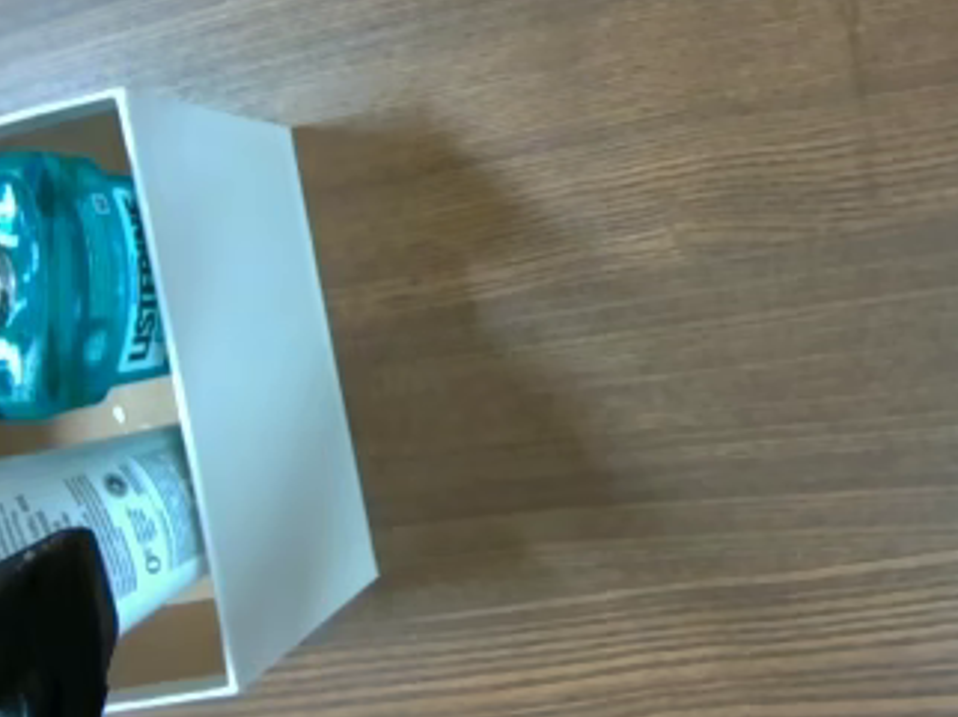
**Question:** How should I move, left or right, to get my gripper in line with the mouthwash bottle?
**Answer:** Should be left.

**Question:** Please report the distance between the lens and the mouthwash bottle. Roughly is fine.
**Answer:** Somewhere near 10 in.

